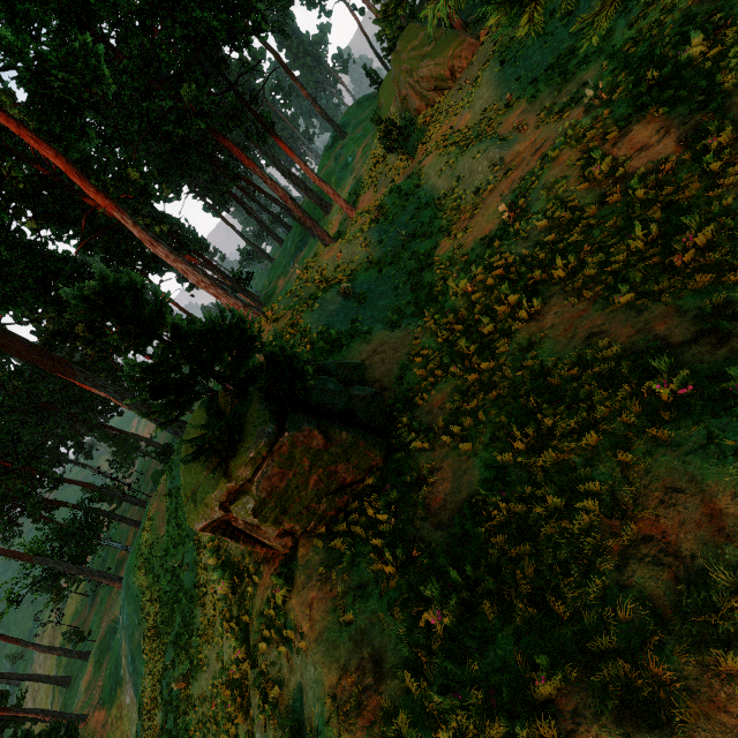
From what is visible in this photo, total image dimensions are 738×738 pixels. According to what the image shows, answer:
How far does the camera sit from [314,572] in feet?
23.3

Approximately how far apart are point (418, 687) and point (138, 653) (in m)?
36.1

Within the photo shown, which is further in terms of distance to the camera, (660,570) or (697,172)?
(697,172)

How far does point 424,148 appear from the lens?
2302cm

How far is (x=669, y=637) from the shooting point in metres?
3.73

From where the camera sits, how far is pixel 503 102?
17.6 metres

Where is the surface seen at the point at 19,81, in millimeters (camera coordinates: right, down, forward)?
(-17605, -14473, 18562)

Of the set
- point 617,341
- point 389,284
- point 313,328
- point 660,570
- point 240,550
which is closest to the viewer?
point 660,570

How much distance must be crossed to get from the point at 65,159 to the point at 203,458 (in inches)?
658

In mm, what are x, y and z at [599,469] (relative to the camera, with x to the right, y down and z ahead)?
(3239, 1421, 5195)

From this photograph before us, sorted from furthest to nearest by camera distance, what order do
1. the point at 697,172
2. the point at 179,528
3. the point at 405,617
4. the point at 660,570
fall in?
the point at 179,528 > the point at 697,172 > the point at 405,617 > the point at 660,570

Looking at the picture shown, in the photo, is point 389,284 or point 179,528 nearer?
point 389,284

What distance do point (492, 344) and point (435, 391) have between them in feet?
5.80

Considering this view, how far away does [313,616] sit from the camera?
6449 mm

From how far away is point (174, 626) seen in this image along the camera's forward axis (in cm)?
2344

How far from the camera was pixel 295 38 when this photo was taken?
75812 millimetres

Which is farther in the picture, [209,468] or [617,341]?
[209,468]

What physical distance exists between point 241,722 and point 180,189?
65634 millimetres

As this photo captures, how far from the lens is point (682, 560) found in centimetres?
400

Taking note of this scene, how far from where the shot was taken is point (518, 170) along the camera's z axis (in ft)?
46.5

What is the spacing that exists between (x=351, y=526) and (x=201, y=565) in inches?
696

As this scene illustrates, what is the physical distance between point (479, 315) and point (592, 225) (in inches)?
129

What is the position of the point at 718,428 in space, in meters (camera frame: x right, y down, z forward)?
(3.92, 0.67, 4.14)
